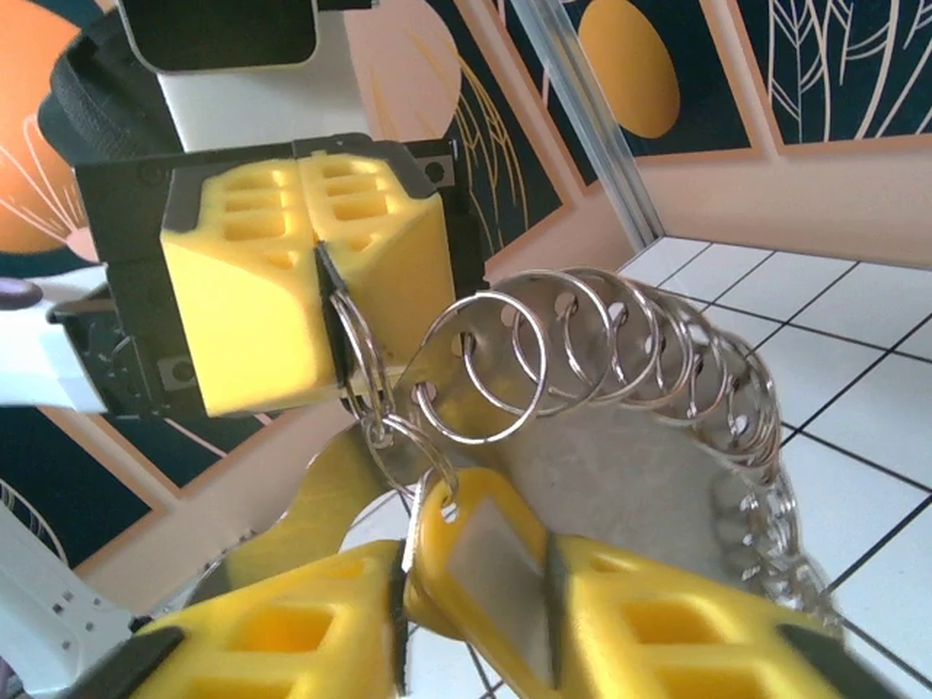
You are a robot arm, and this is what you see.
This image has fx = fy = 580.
Work out how much the end effector should move sideways and vertically to point at the yellow key tag at pixel [481, 545].
0.0 centimeters to the right; 0.9 centimeters up.
